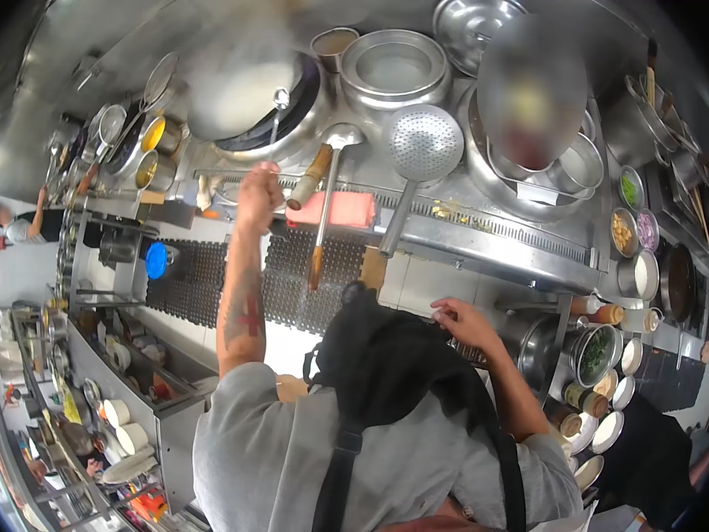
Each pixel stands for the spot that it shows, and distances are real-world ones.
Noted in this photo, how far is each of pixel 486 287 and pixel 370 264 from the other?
0.671 m

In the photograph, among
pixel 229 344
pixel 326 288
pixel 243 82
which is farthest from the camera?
pixel 326 288

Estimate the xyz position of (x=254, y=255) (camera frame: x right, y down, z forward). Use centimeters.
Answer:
(-16.6, -1.7, 43.2)

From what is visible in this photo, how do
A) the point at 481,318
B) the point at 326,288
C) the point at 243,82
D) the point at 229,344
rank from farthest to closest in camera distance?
the point at 326,288 → the point at 243,82 → the point at 481,318 → the point at 229,344

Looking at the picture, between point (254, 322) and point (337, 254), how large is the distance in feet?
3.704

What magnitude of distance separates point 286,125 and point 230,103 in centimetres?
19.8

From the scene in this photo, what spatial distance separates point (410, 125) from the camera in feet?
2.343

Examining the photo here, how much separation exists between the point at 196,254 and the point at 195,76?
140.5 centimetres

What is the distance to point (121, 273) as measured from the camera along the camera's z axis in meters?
1.641

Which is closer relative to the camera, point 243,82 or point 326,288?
point 243,82

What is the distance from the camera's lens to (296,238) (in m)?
1.553

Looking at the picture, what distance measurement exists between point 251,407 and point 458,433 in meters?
0.223

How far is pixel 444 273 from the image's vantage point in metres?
1.437

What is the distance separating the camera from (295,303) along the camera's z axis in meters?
1.566

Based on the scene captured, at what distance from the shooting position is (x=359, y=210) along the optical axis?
2.289 ft

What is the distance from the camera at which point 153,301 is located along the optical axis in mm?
1807

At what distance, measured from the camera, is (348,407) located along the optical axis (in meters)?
0.234

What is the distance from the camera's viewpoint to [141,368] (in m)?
1.196

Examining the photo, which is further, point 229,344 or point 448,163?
point 448,163

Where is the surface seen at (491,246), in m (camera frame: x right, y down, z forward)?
(0.379, -0.057, 0.681)

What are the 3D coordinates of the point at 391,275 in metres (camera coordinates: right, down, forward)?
(0.205, 0.054, 1.483)

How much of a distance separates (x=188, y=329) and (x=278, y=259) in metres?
0.870
